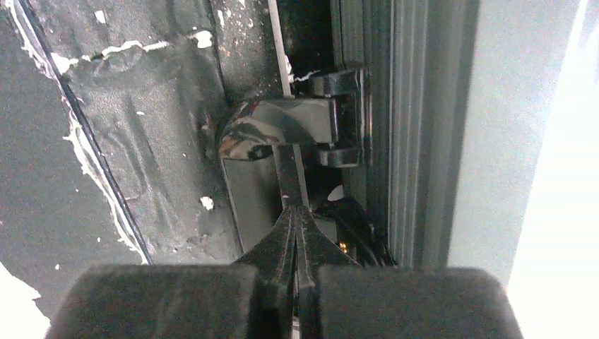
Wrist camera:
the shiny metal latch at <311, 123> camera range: 4.4 inches
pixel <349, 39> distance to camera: 4.3 inches
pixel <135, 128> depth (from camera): 5.2 inches
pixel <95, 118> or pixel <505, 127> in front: pixel <505, 127>
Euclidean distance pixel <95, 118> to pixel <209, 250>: 3.4 inches
